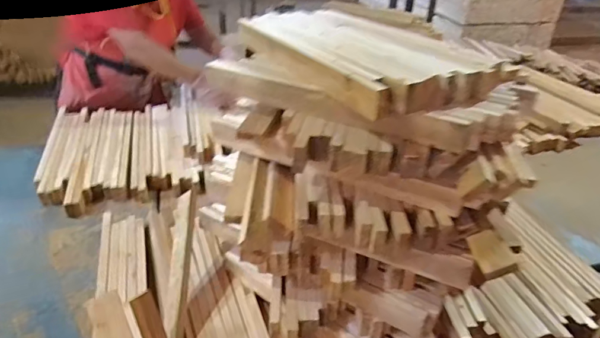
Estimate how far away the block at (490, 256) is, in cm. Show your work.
Edge pixels: (472, 277), (520, 260)
Real size ≈ 7.8 cm
Size in the image = √((520 − 472)² + (277 − 260)²) = 51 px
Focal length ≈ 430 px
Distance = focal length × real size / size in the image = 430 × 7.8 / 51 = 65.8 cm
